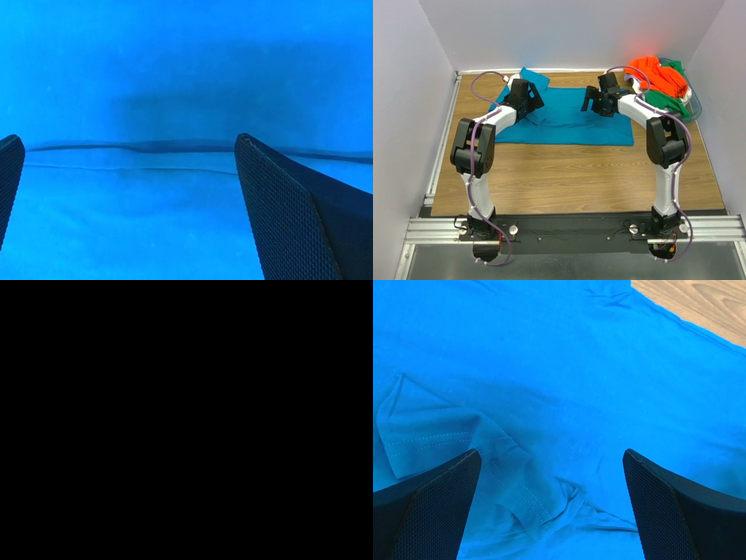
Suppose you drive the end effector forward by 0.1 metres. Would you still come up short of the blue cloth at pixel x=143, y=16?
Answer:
no
